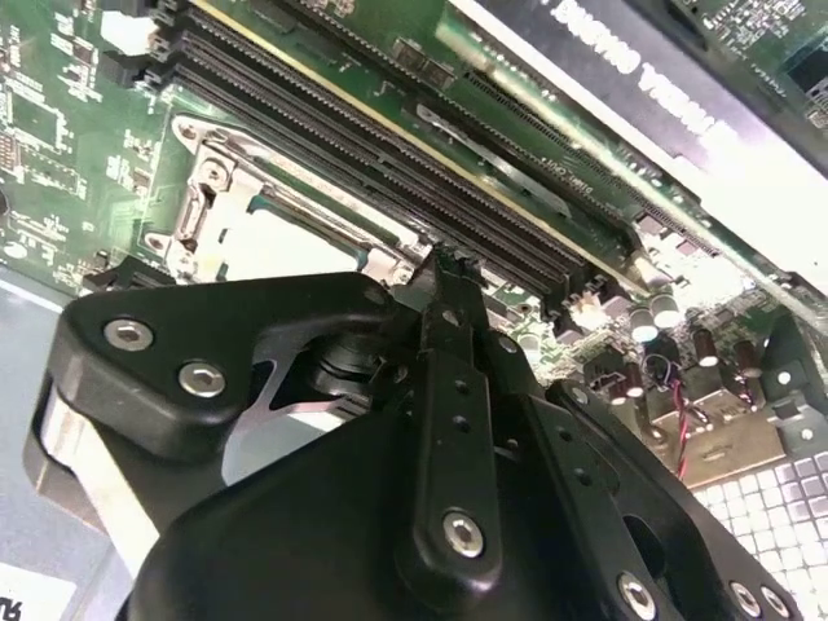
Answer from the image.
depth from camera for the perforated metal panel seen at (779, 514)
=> about 15.9 centimetres
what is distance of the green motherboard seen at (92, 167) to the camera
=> about 17.2 centimetres
